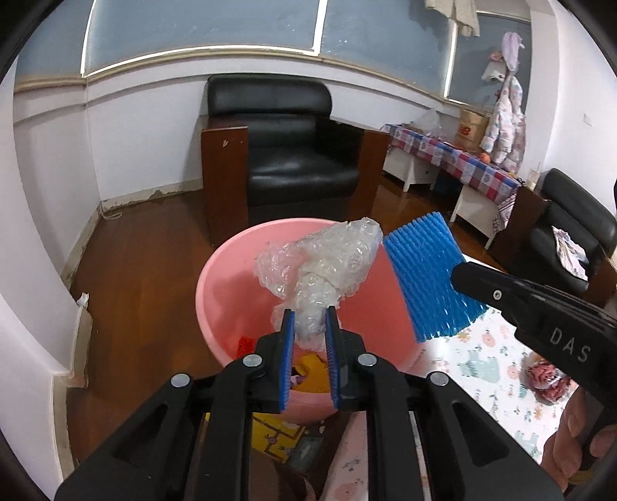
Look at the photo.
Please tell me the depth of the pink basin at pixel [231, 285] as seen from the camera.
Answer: 26 centimeters.
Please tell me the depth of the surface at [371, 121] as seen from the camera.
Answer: 175 centimeters.
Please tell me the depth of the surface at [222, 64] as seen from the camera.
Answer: 102 centimeters.
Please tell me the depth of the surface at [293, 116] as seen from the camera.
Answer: 127 centimeters.
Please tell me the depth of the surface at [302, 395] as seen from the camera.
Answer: 14 centimeters.
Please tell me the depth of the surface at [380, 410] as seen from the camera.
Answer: 6 centimeters.
